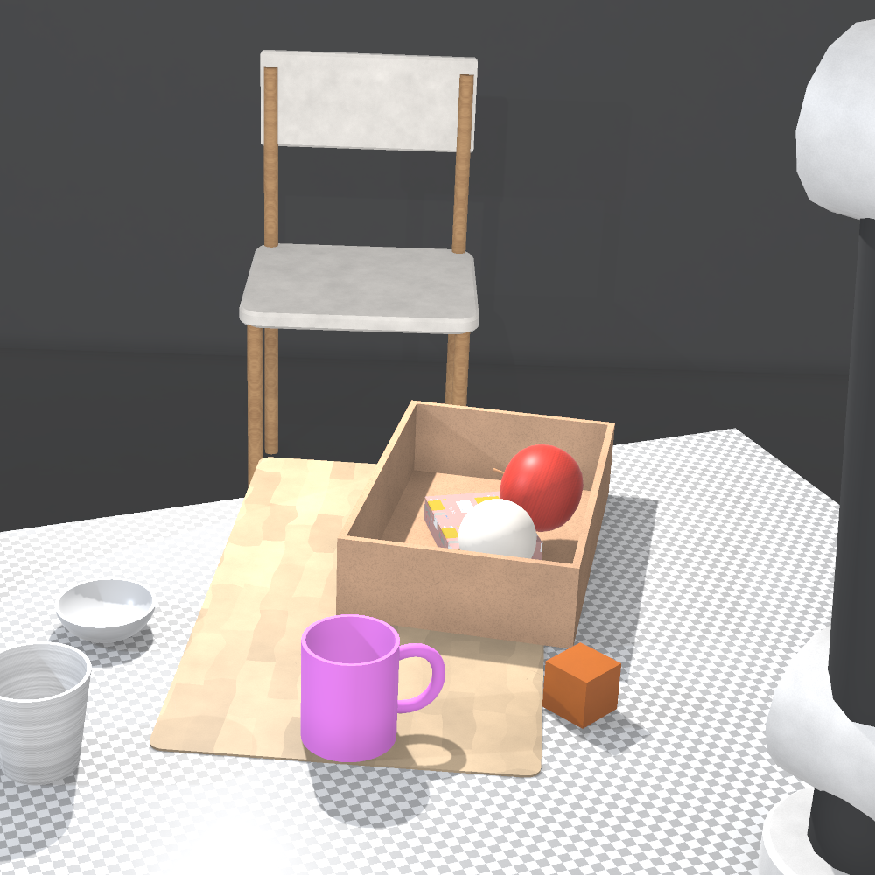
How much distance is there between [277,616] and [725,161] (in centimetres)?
274.2

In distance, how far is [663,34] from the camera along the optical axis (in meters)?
3.794

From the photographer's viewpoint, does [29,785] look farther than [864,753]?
Yes

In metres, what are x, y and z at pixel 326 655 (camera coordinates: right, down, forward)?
(-0.083, 0.164, 1.266)

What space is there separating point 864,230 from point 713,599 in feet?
2.023

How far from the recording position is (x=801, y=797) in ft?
3.794

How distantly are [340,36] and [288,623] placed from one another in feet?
8.553

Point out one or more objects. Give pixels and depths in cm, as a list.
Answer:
- ball [498, 529]: 140.8 cm
- bowl [105, 609]: 140.6 cm

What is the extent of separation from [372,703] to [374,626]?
0.216ft

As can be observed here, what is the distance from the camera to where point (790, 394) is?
13.172 ft

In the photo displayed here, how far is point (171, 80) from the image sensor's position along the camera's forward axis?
3.825m

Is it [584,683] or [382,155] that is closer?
[584,683]

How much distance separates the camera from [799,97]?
3856 millimetres

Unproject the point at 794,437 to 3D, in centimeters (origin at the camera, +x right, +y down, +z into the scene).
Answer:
(79.8, 0.1, 378.1)

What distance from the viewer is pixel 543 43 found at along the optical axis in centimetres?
379.9

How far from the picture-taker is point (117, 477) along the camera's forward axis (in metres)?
3.464

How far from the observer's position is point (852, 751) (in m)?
1.039

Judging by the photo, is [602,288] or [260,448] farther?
[602,288]
